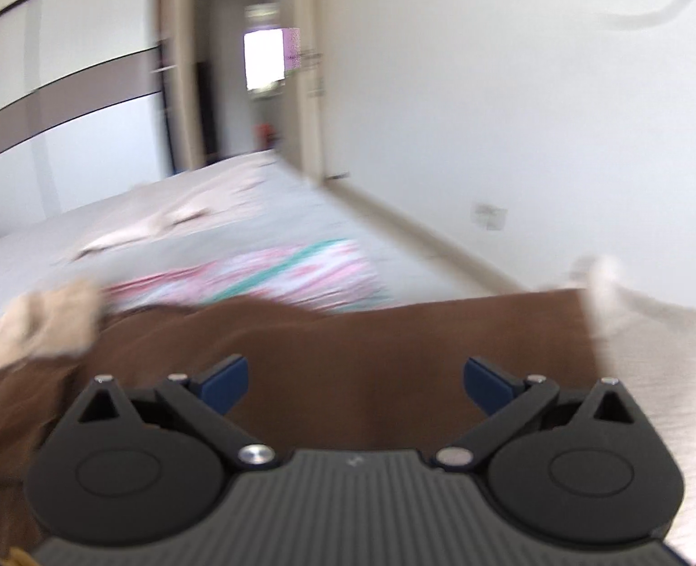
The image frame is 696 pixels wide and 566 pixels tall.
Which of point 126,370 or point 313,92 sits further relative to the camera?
point 313,92

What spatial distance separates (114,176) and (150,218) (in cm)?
141.7

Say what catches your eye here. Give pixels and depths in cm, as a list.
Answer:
- long sleeve (441, 344): 25.2 cm

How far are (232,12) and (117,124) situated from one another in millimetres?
2287

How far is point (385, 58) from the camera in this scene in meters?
1.21

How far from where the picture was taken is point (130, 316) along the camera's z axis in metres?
0.37

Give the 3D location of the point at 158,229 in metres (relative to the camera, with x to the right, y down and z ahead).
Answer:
(-0.442, -0.124, 0.690)

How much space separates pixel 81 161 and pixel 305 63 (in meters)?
1.49

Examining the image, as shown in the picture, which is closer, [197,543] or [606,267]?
[197,543]

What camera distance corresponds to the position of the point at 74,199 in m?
1.55

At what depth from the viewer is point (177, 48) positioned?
1.54 meters

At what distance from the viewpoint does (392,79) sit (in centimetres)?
122.8

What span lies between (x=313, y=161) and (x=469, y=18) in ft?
4.46

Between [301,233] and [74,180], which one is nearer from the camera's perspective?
[301,233]

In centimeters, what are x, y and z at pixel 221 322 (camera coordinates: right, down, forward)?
(-13.4, 4.1, 33.9)

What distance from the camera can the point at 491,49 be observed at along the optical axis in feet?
2.59

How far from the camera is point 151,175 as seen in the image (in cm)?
174.7

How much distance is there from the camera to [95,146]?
1480mm
